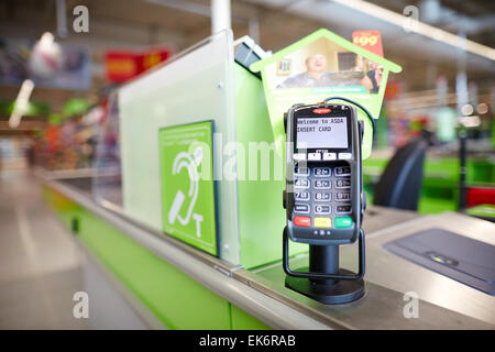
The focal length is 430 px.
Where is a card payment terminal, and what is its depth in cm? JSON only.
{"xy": [323, 174], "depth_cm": 47.3}
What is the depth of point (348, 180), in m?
0.467
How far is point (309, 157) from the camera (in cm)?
47.1
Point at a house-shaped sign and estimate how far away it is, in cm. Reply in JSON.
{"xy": [323, 78], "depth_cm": 56.5}
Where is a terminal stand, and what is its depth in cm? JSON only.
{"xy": [326, 274], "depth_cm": 50.1}
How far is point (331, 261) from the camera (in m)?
0.504
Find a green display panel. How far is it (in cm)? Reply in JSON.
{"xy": [188, 184], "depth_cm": 74.2}
